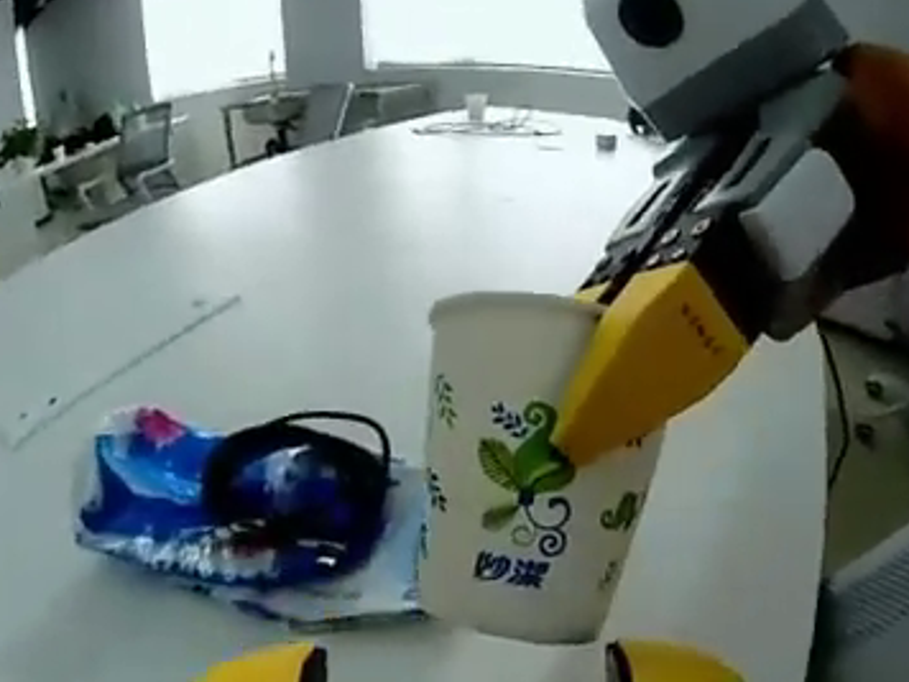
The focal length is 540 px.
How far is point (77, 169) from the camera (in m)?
2.65
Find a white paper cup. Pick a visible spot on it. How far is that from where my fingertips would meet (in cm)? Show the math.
Where the fingertips would meet: at (456, 622), depth ~ 12.4 cm
White paper cup: at (529, 537), depth ~ 11.9 cm
Ahead = object depth - fingertip depth = 11.9 - 12.4 = -0.5 cm
Right of the fingertips ~ 1.7 cm
Down from the fingertips ~ -2.3 cm
Total distance = sqrt(ahead**2 + right**2 + down**2) = sqrt((-0.5)**2 + 1.7**2 + (-2.3)**2) = 2.9 cm
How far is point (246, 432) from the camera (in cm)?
29.7
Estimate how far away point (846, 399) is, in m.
1.67
